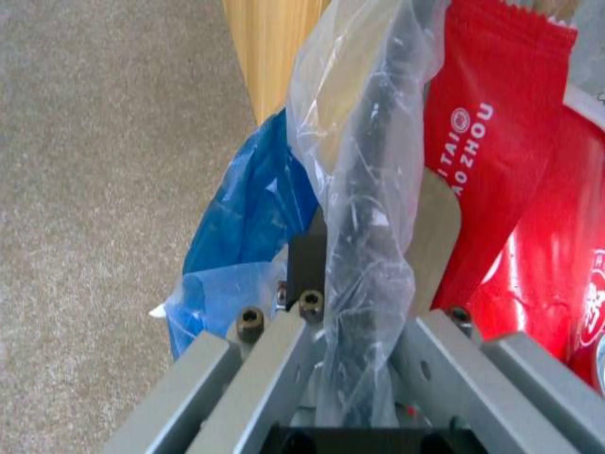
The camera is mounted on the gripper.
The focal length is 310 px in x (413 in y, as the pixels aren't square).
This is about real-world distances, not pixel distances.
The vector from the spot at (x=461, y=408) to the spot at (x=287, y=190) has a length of 11.5 cm.
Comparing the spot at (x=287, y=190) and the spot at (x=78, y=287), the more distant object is the spot at (x=78, y=287).
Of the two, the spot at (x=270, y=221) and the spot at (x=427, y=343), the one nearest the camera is the spot at (x=427, y=343).
